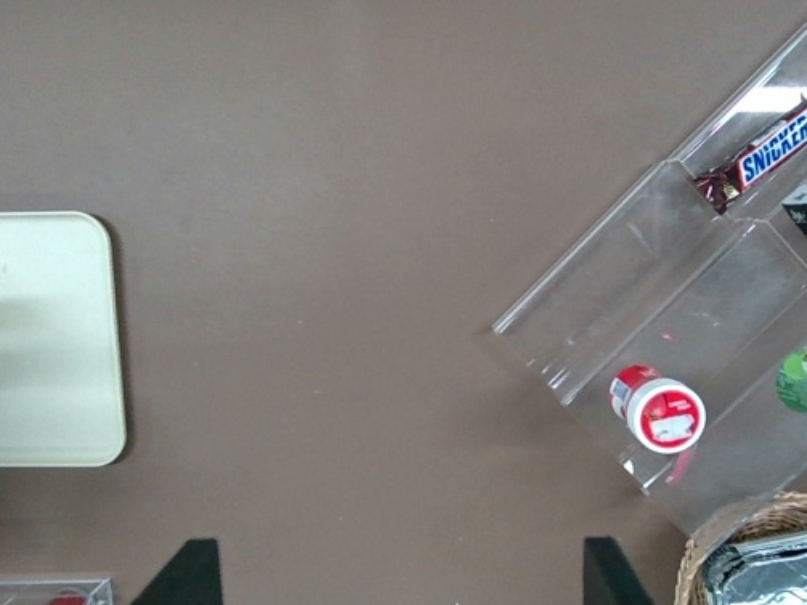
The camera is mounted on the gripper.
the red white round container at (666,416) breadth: 0.046 metres.
